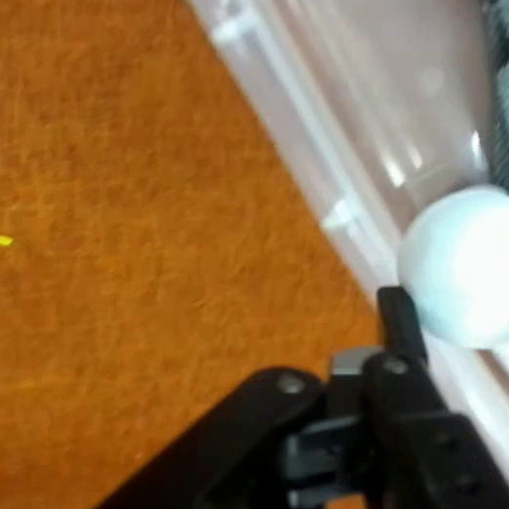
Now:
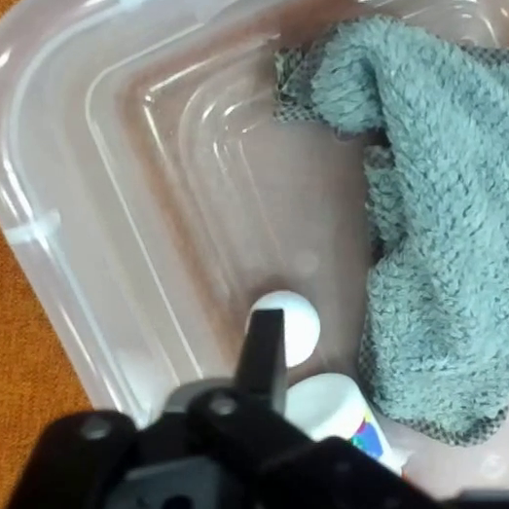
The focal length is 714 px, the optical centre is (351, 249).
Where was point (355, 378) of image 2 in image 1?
[497, 188]
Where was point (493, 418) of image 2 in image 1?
out of view
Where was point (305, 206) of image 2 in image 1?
[422, 23]
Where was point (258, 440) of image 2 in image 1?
on the gripper
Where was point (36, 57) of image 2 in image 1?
out of view
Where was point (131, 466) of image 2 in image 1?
on the gripper
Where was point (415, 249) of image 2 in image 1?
out of view
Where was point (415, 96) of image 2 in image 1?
out of view
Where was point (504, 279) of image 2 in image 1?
out of view
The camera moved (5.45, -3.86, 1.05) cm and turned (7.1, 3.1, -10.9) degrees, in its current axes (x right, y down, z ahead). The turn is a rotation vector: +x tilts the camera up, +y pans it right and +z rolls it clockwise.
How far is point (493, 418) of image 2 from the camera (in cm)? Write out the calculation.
Match in image 1: out of view, so can't triangulate
Depth ~ 39.4 cm
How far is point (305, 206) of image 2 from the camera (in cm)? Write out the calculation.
Match in image 1: (422, 23)
Lens distortion: small
With the camera's turn undone = (422, 23) rotated by (-7.1, -3.1, 10.9) degrees = (414, 131)
Disparity in x = 414 - 305 = 109 px
Pixels from centre = 414 - 351 = 63 px
Depth = (focal length * move right - pixels from centre * move ahead) / disparity = (714 * 5.45 - 63 * 1.05) / 109 = (3891.3 - 66.15) / 109 = 3825.15 / 109 = 35.1 cm
